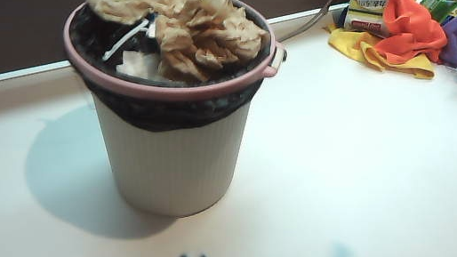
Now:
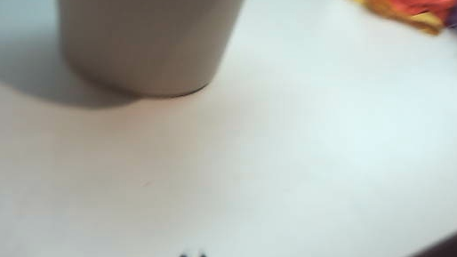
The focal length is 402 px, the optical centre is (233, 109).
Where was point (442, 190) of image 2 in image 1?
out of view
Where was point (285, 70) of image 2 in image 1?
[288, 159]
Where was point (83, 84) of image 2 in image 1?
[135, 214]
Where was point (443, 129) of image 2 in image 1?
[425, 192]
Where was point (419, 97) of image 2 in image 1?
[406, 160]
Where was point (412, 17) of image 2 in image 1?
[404, 65]
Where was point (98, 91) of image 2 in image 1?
[146, 218]
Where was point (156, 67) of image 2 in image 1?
[184, 199]
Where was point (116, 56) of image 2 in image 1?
[155, 197]
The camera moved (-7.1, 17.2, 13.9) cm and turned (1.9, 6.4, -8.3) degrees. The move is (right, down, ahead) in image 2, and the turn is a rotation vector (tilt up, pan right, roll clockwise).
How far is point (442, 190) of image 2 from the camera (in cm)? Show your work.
Same point in image 1: out of view, so can't triangulate
Depth by eye ≈ 45.4 cm
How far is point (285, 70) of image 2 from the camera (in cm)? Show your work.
Same point in image 1: (288, 159)
Lens distortion: small
Corrected for the turn = (288, 159) rotated by (-1.9, -6.4, 8.3) degrees = (234, 176)
Parallax in y = 176 - 70 = 106 px
Pixels from centre = 176 - 109 = 67 px
Depth = (focal length × move down - pixels from centre × move ahead) / parallax = (402 × 17.2 - 67 × 13.9) / 106 = (6914.4 - 931.3) / 106 = 5983.1 / 106 = 56.4 cm
